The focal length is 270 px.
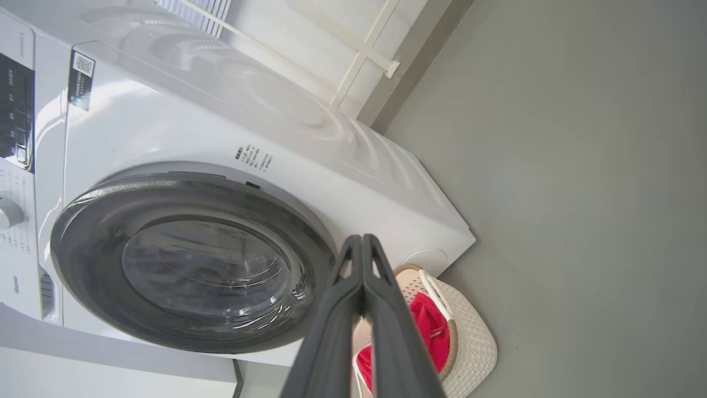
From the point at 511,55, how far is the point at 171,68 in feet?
2.616

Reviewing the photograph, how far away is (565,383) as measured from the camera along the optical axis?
37.5 cm

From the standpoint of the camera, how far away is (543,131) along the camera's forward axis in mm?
554

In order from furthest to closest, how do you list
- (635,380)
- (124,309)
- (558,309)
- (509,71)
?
(509,71)
(124,309)
(558,309)
(635,380)

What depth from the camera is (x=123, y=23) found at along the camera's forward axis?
0.427m

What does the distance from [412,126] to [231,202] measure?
867mm

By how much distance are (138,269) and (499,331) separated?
676mm

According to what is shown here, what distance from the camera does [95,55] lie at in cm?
31.7

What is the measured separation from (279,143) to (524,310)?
48.8 centimetres

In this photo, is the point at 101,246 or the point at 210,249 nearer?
the point at 101,246

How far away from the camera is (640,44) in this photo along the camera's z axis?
17.09 inches

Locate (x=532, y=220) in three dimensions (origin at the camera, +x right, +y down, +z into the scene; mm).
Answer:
(339, 0, 510)

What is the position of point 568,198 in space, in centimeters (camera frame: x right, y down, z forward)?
(37.3, -3.9, 46.5)

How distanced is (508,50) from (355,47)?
0.679 metres

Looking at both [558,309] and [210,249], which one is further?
[210,249]

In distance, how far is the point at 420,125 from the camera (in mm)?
1023

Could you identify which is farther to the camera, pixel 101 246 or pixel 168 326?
pixel 168 326

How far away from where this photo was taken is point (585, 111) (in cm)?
49.0

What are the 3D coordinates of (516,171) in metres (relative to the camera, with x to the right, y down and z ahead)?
(0.350, -0.106, 0.580)

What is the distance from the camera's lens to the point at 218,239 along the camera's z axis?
0.506 m

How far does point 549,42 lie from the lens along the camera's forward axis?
2.022ft

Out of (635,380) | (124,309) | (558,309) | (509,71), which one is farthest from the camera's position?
(509,71)

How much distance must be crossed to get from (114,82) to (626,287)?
0.716 meters
